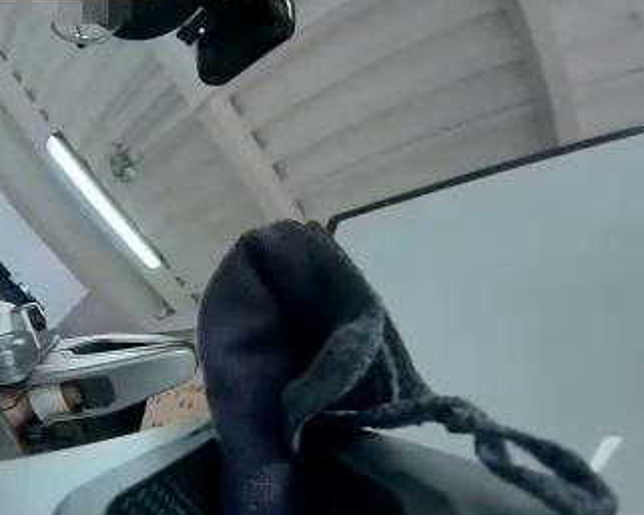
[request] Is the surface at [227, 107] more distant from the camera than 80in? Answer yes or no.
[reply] no
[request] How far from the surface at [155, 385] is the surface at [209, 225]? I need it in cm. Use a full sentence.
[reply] The estimated distance from the surface at [155, 385] to the surface at [209, 225] is 213.8cm.
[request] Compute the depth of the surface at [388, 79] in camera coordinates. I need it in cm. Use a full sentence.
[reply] Seen from the camera, the surface at [388, 79] lies at a depth of 132.3cm.
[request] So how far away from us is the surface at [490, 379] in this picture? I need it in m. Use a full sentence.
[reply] The surface at [490, 379] appears at a camera distance of 0.189m.
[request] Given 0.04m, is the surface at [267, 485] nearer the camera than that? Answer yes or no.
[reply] no
